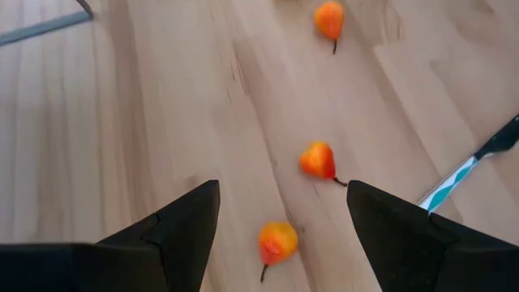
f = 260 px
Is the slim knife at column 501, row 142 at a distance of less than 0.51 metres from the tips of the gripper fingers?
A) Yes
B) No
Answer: A) Yes
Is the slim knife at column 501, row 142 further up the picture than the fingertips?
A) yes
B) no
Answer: A) yes
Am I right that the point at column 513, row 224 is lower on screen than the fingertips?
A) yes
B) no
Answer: A) yes
